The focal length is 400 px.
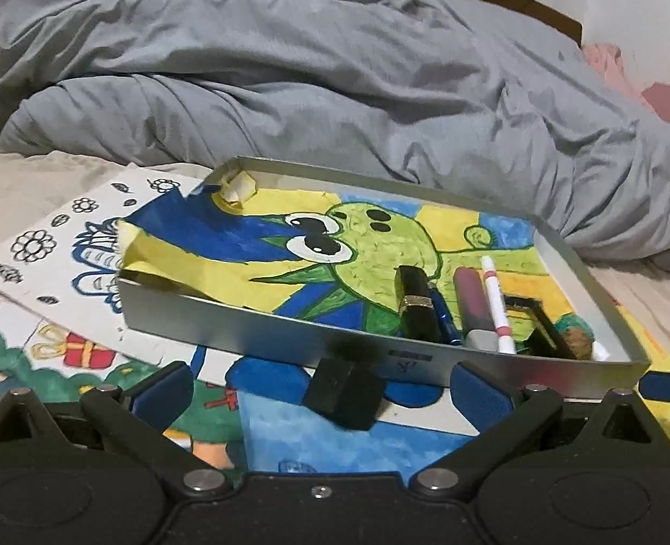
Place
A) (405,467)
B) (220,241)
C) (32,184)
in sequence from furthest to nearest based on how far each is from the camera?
(32,184)
(220,241)
(405,467)

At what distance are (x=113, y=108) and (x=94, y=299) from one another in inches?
12.66

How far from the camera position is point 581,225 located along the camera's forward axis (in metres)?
0.413

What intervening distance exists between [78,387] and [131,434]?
137 mm

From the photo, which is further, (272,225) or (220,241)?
(272,225)

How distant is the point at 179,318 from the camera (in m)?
0.208

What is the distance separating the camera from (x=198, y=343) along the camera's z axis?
21.8 cm

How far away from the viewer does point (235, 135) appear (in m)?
0.412

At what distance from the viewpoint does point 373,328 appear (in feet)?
0.844

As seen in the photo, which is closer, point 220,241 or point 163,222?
point 163,222

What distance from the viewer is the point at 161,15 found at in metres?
0.414

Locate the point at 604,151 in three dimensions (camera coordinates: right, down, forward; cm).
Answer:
(35.3, -15.6, 41.5)

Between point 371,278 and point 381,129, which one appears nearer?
point 371,278

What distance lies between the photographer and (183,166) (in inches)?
17.26

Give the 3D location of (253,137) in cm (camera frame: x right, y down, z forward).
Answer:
(-8.8, -14.7, 41.2)

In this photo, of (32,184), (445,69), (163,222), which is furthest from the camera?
(445,69)

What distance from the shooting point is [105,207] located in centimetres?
34.0

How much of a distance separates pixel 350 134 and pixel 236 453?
1.115 feet

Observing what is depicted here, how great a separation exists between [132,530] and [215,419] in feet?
0.470

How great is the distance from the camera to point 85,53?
1.376 ft

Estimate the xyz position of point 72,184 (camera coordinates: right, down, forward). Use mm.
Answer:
(-291, -97, 365)

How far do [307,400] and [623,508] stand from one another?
0.166 m

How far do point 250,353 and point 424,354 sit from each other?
9.5 centimetres
